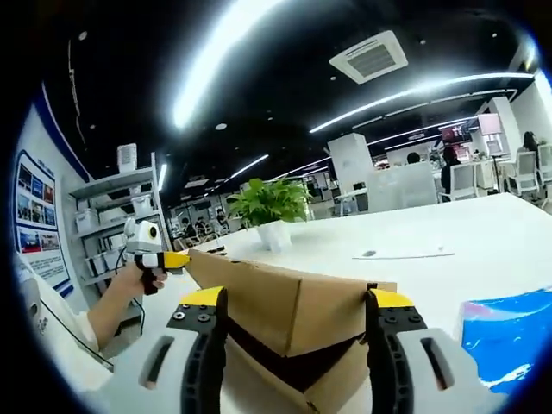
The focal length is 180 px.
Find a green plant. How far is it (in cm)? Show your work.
Location: (265, 203)
Opposite edges: (268, 183), (268, 222)
Size in pixels = 222 - 183 = 39 px
True size: about 16.8 cm
Depth = focal length * true size / size in pixels = 180 * 16.8 / 39 = 77.5 cm
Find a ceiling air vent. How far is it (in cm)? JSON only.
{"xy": [360, 69], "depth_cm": 182.7}
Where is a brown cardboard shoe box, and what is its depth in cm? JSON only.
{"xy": [299, 314], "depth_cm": 7.7}
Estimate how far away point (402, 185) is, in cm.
94.9
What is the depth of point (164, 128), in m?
2.276
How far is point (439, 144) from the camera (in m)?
4.135
